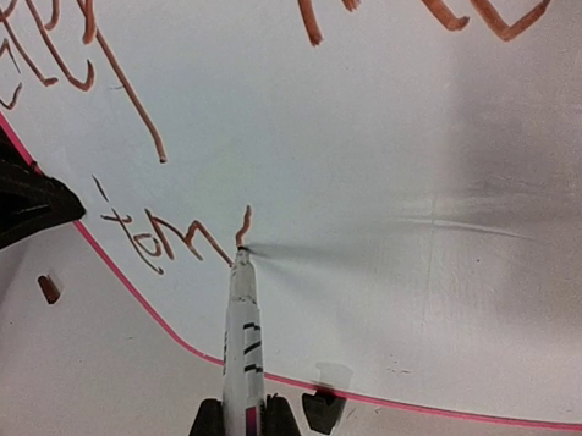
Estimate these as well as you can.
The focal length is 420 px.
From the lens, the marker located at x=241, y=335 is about 11.1 centimeters away.
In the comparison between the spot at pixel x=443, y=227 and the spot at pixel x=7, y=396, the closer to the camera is the spot at pixel x=443, y=227.
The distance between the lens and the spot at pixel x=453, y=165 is 9.2 centimeters.
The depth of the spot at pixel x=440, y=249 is 11.3 centimeters.
